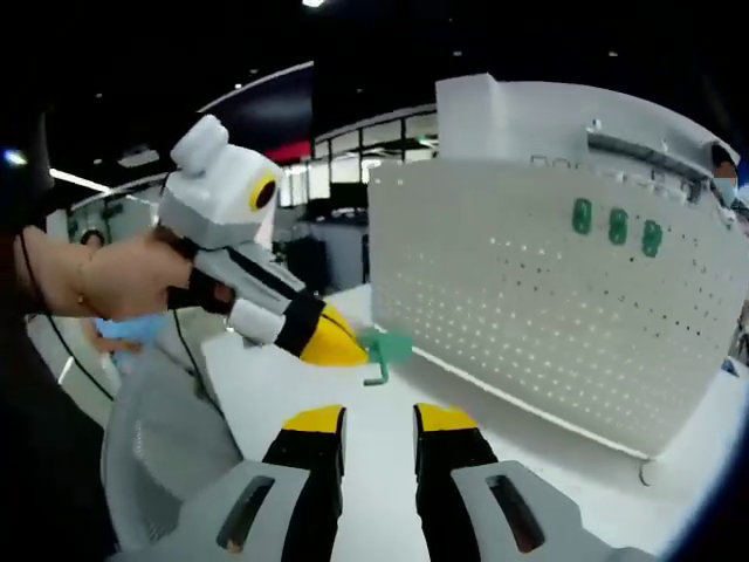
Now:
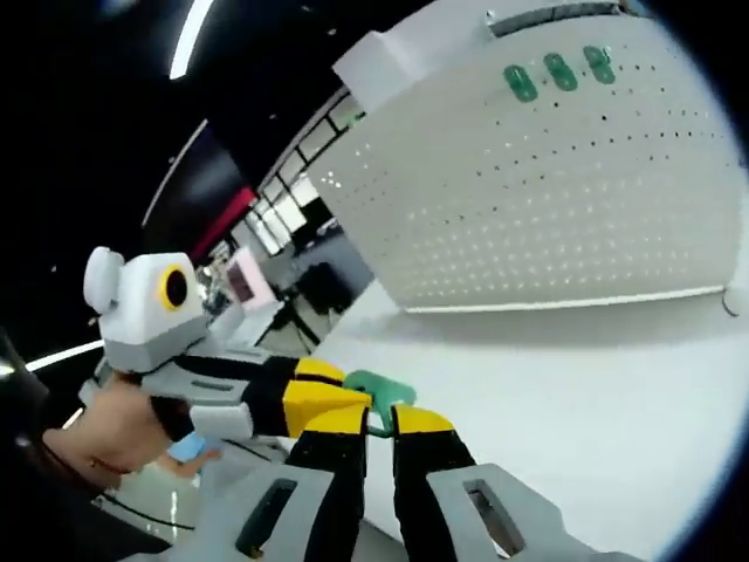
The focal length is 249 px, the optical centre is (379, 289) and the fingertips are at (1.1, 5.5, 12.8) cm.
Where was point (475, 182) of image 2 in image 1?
[495, 264]
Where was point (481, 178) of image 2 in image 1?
[504, 265]
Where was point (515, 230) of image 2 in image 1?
[506, 320]
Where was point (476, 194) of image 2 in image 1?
[493, 275]
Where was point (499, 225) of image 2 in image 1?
[496, 308]
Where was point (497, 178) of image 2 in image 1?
[516, 273]
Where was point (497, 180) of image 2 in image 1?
[515, 274]
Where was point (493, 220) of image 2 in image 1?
[493, 302]
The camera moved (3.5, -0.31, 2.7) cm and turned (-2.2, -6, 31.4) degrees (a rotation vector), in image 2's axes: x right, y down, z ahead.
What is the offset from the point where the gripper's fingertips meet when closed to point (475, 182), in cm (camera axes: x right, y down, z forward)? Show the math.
Match in image 1: (495, 264)
Lens distortion: too large to triangulate
Estimated depth ≈ 27.7 cm
Right of the camera ≈ 12.3 cm
Down from the camera ≈ -13.6 cm
From the fingertips = (right, down, depth) - fingertips = (12.3, -13.6, 27.7) - (1.1, 5.5, 12.8) = (11.2, -19.1, 14.9) cm
Would the fingertips close on that exact spot? no
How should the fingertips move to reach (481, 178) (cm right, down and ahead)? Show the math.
Match in image 1: (504, 265)
Lens distortion: too large to triangulate
Estimated depth ≈ 26.9 cm
Right of the camera ≈ 12.8 cm
Down from the camera ≈ -13.9 cm
From the fingertips = (right, down, depth) - fingertips = (12.8, -13.9, 26.9) - (1.1, 5.5, 12.8) = (11.7, -19.4, 14.1) cm
Would the fingertips close on that exact spot? no
